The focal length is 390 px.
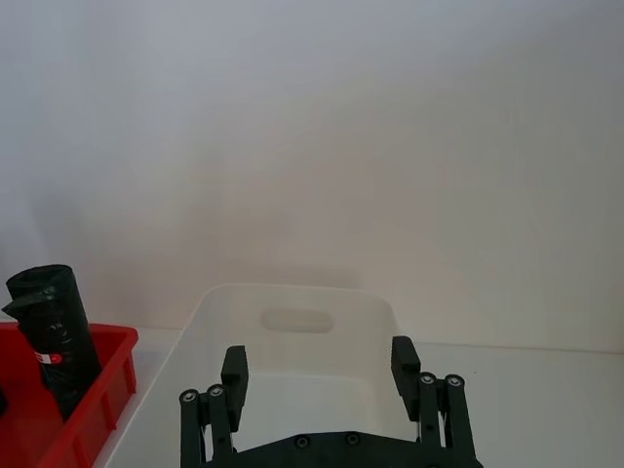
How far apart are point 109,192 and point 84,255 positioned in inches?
3.84

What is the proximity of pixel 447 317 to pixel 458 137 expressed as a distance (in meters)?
0.23

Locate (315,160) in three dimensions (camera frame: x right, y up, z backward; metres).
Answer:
(0.005, 0.081, -0.419)

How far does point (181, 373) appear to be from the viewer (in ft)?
1.08

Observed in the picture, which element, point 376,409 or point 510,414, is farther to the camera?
point 510,414

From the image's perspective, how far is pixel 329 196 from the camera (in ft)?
1.43

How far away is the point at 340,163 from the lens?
1.376 ft

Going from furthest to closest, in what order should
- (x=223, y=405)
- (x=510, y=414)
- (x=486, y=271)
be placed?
(x=486, y=271)
(x=510, y=414)
(x=223, y=405)

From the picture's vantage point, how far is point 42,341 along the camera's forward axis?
321mm

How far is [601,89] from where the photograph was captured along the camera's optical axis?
0.38 meters

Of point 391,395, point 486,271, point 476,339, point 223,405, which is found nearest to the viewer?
point 223,405

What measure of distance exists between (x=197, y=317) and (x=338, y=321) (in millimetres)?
148

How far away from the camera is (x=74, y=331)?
1.096 ft

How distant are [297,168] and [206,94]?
4.81 inches

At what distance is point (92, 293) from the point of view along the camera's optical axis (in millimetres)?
502

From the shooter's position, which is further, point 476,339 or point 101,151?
point 476,339

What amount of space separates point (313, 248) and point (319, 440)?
355 millimetres

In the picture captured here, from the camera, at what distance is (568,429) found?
0.39 metres

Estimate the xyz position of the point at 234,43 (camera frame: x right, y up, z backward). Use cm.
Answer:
(-7.5, 18.9, -37.7)

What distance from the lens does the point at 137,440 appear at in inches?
9.98

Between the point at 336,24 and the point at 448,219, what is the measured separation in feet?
0.78

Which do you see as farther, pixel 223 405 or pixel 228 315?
pixel 228 315

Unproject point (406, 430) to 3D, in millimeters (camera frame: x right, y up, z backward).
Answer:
(75, -154, -300)
